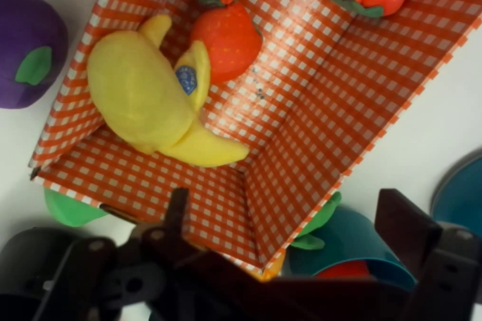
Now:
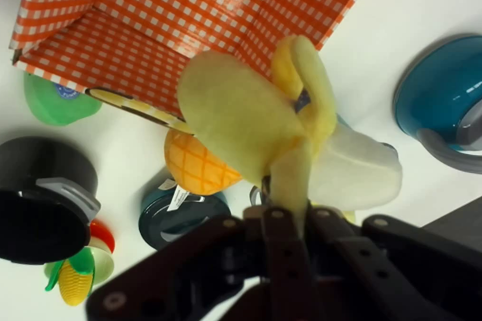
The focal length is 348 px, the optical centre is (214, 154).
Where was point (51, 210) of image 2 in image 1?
hidden
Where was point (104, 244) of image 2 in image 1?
out of view
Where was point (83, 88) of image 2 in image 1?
[97, 203]
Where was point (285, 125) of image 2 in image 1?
hidden
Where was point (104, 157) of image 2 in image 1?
hidden
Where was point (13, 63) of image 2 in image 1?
[31, 178]
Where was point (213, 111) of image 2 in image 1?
hidden
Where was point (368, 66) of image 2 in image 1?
[401, 171]
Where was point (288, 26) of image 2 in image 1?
[315, 141]
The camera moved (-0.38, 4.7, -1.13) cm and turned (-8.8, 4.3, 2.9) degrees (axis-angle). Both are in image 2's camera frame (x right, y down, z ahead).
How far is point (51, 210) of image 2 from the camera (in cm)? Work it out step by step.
Same point in image 1: hidden, so can't triangulate
Depth by eye ≈ 39.2 cm
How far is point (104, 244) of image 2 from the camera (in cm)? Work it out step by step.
Same point in image 1: out of view, so can't triangulate
Depth by eye ≈ 43.7 cm
